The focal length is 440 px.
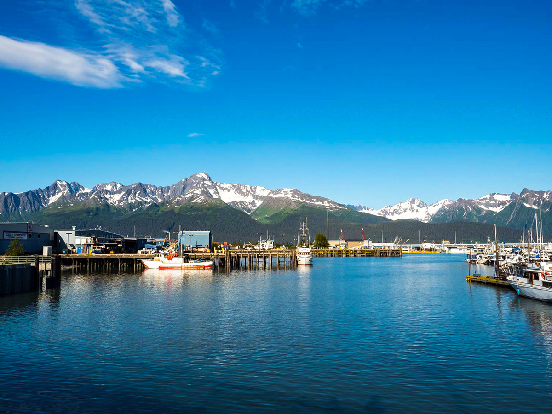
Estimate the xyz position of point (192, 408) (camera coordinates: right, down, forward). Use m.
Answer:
(-4.19, 10.07, 22.05)

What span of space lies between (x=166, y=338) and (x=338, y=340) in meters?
14.2

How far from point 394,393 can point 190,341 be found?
58.3 ft

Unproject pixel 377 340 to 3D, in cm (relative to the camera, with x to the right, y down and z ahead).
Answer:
(825, 1083, 3578)

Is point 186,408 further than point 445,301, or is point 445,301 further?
point 445,301

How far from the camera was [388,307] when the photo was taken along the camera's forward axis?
5331 cm

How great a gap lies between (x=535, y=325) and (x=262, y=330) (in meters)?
26.1

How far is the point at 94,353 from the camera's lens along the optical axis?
32156 mm

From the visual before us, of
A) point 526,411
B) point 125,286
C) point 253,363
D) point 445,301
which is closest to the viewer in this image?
point 526,411

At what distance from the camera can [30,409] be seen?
21.8 m

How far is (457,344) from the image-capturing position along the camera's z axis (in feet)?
113

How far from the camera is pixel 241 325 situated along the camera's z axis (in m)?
42.0

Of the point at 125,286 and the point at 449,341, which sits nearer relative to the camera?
the point at 449,341

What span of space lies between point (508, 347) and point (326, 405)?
61.7ft

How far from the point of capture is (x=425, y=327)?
41.2m

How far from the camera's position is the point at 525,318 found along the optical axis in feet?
152

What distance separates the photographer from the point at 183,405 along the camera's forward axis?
2253 centimetres

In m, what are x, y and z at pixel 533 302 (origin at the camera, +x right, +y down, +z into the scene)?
(33.16, 12.36, 56.91)

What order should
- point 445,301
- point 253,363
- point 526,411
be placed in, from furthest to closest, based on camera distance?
point 445,301
point 253,363
point 526,411

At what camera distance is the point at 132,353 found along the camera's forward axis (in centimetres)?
3216

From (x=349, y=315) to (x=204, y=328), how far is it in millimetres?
16151

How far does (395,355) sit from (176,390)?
1559 centimetres

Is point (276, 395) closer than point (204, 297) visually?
Yes
